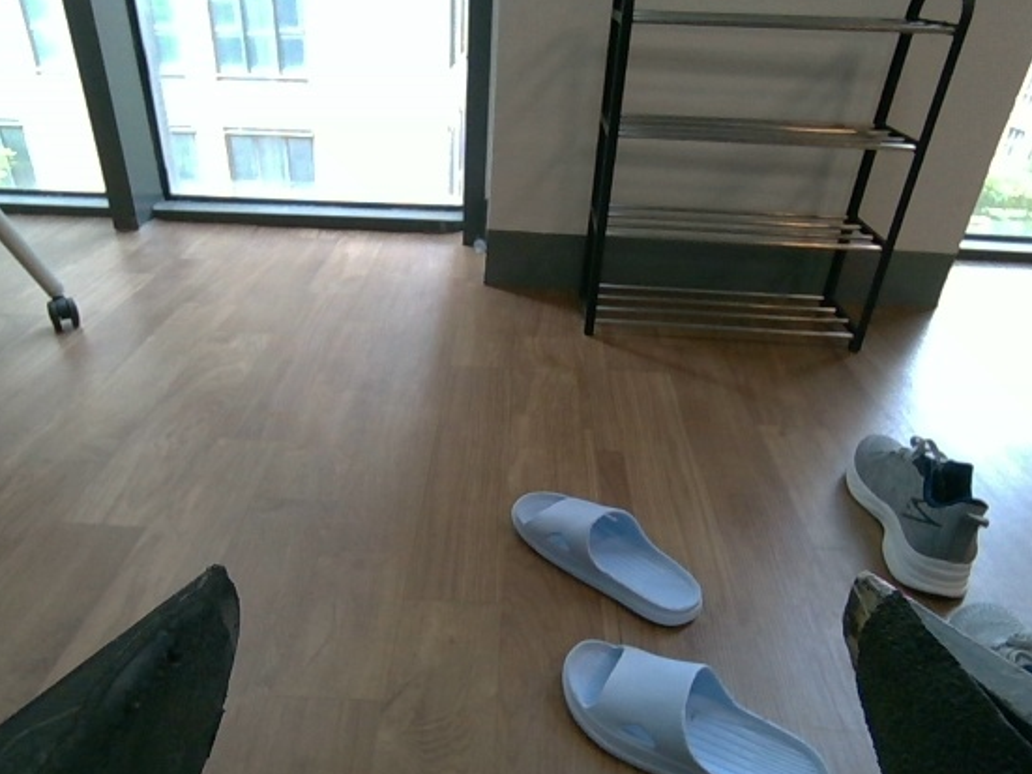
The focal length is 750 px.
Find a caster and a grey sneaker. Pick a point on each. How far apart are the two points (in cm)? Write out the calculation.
Caster: pixel (62, 308), depth ≈ 134.4 cm
Grey sneaker: pixel (914, 490), depth ≈ 79.9 cm
Offset across the image ≈ 124.8 cm
Depth offset = 134.4 − 79.9 = 54.5 cm
Distance = √(offset across the image² + depth offset²) = √(124.8² + 54.5²) = 136.2 cm
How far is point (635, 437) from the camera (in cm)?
100.8
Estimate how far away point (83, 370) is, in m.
1.208
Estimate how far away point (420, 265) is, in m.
1.587
